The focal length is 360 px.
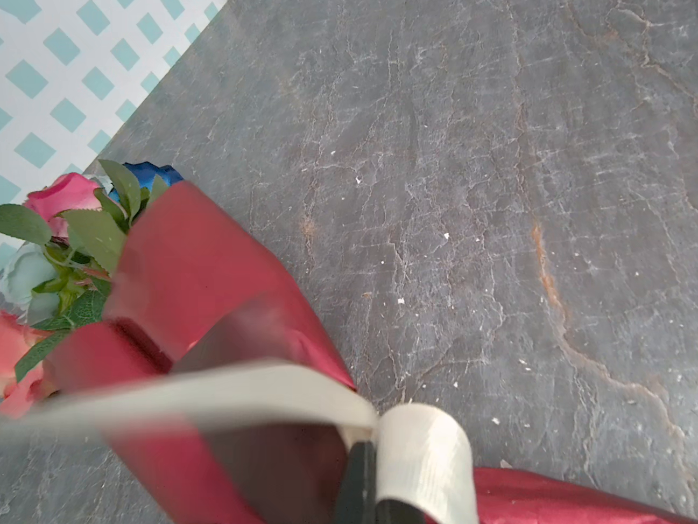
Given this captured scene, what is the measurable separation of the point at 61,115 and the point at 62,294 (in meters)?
0.334

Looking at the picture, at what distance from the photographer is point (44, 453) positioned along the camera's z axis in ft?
0.922

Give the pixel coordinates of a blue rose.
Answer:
[150,172]

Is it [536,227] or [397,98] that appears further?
[397,98]

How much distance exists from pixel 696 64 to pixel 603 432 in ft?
0.825

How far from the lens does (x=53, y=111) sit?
497 mm

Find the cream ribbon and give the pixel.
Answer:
[244,388]

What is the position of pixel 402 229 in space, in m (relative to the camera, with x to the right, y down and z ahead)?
(0.040, -0.022, 0.259)

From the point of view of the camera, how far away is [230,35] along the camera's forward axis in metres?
0.556

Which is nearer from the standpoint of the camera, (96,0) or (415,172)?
(415,172)

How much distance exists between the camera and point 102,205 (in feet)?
0.886

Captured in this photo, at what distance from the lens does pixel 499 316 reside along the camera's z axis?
0.663 feet

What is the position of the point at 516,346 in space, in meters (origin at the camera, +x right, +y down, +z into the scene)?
(0.092, 0.043, 0.191)

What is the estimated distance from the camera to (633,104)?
0.237m

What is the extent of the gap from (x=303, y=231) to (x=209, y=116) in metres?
0.247

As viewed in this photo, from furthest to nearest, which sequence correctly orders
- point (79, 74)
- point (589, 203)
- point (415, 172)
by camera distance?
point (79, 74)
point (415, 172)
point (589, 203)

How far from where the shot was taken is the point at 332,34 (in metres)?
0.444

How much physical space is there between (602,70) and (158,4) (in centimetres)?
63.2

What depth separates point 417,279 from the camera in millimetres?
235
